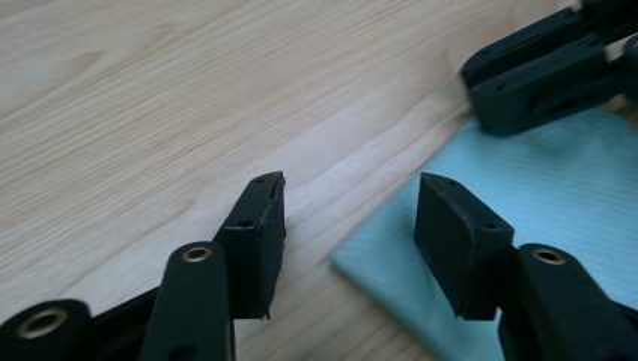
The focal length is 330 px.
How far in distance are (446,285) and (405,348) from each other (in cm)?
3.1

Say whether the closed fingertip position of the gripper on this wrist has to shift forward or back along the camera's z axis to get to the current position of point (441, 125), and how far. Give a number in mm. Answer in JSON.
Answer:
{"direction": "forward", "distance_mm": 23}

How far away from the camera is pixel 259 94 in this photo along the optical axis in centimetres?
14.1

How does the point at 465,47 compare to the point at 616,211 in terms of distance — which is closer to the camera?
the point at 616,211

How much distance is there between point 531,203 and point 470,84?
5.1 centimetres

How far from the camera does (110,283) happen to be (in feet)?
0.329

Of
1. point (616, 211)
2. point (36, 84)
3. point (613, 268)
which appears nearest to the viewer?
point (613, 268)

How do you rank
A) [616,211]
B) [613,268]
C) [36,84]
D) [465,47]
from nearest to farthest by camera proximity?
[613,268] < [616,211] < [36,84] < [465,47]

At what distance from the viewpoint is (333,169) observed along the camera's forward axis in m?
0.124

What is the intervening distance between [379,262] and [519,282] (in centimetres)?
4.6

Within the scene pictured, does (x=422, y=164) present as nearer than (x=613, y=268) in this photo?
No

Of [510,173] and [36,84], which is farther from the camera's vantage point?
[36,84]

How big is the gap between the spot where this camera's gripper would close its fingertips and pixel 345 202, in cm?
0.4

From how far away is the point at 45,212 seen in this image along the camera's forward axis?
0.111 metres

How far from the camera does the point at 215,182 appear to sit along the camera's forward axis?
0.391ft

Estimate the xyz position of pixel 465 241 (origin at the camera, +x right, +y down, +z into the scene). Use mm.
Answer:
(31, 13, 68)

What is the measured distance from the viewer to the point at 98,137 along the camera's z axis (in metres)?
0.127

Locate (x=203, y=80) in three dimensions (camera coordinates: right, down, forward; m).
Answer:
(-0.051, -0.045, 0.144)

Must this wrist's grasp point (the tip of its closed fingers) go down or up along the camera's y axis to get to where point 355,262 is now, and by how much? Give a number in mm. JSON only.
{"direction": "down", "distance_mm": 18}

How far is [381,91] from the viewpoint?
14.5cm

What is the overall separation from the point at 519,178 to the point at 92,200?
0.510ft

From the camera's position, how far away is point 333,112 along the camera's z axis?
0.138 m

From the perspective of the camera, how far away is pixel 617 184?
0.121m

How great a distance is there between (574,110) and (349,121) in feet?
0.255

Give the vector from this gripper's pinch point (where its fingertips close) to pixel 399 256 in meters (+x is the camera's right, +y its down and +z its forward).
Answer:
(0.013, 0.014, -0.021)

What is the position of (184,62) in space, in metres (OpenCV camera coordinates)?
(-0.062, -0.055, 0.149)
